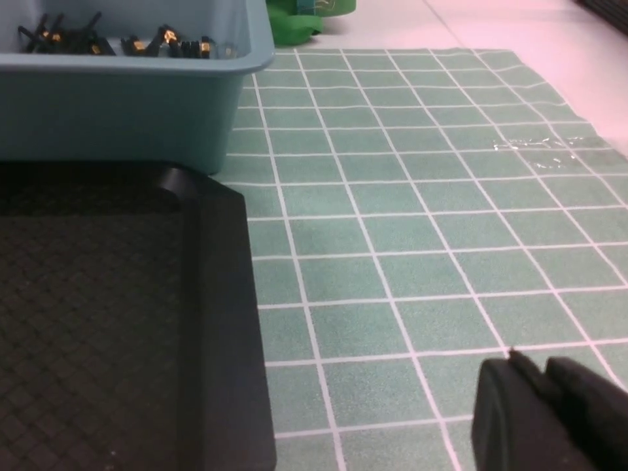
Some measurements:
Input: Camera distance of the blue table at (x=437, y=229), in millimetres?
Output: Somewhere near 388 millimetres.
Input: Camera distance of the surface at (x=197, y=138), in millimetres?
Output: Somewhere near 395 millimetres.
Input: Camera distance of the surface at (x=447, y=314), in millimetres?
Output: Somewhere near 327 millimetres.
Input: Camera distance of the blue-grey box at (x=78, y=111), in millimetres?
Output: Somewhere near 366 millimetres.
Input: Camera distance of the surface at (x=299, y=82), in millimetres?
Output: Somewhere near 552 millimetres.
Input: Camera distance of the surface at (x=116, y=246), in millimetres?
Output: Somewhere near 344 millimetres.
